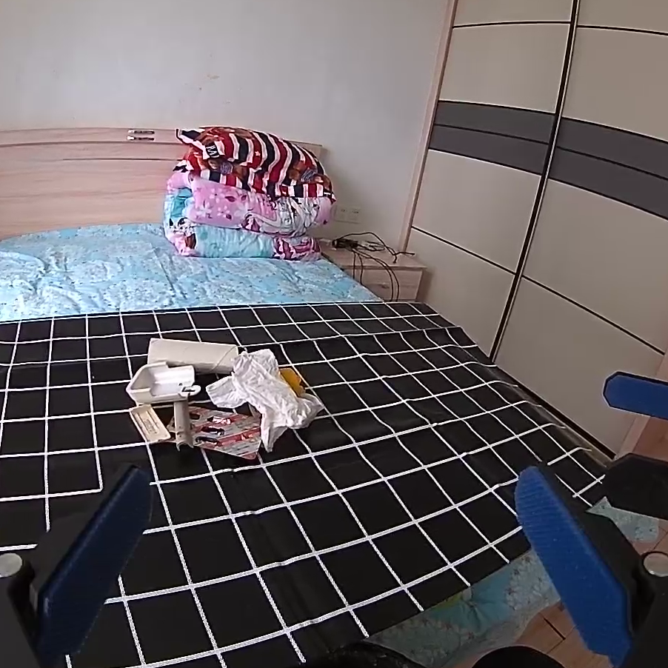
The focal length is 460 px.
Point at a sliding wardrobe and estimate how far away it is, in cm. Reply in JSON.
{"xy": [583, 170], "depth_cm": 148.3}
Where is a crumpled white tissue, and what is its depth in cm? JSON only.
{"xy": [269, 396], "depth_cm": 37.3}
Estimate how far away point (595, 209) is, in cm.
146.6
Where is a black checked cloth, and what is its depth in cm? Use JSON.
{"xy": [361, 503], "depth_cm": 33.5}
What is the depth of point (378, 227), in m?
2.30
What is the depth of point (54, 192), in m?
1.49
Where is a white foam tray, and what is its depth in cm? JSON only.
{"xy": [161, 383], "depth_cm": 41.0}
